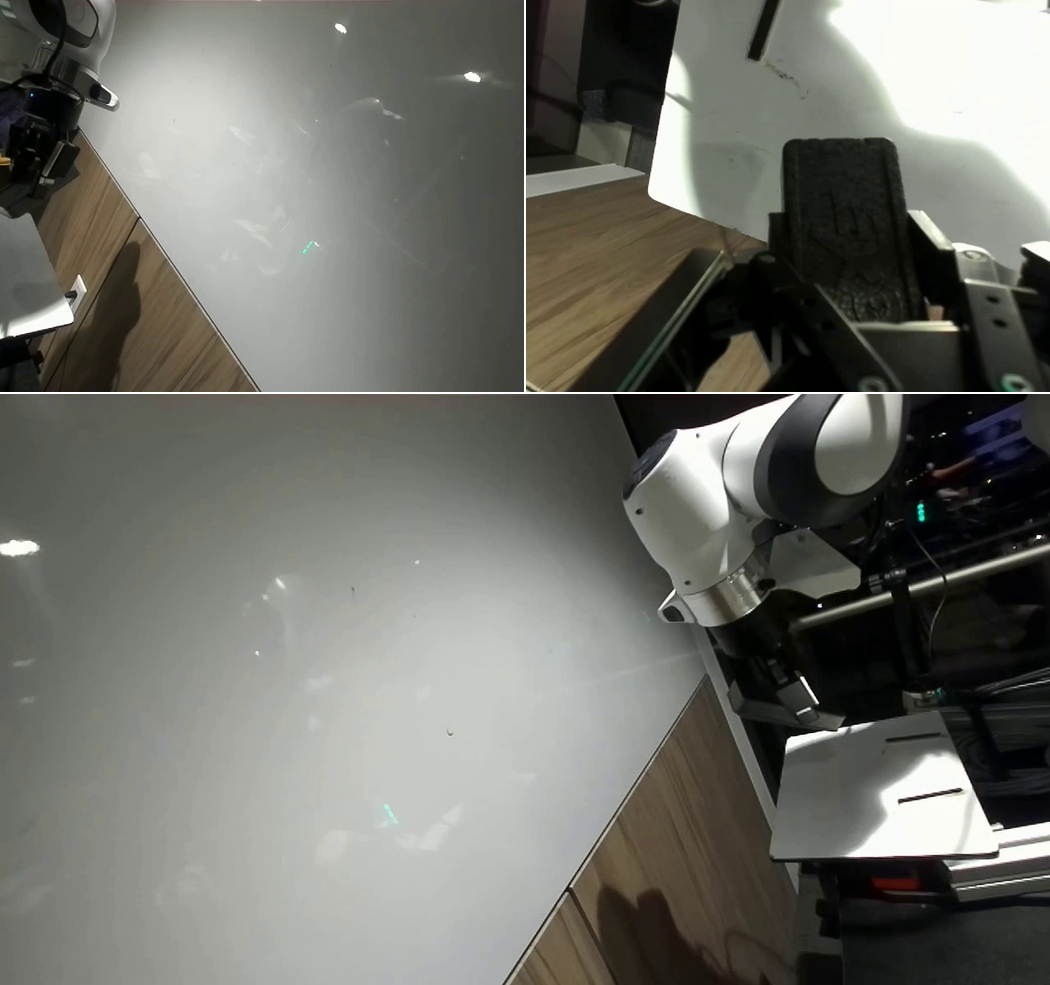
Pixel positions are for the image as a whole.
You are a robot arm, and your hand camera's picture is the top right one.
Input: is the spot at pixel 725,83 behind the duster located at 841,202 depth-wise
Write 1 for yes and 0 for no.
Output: 1
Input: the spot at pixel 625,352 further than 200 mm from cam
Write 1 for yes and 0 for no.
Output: 0
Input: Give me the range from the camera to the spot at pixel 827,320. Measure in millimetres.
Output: 90 mm
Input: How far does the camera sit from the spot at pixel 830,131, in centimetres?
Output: 29.8 cm
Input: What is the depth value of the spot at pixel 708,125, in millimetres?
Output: 328 mm
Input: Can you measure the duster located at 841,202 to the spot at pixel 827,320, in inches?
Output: 3.1 in
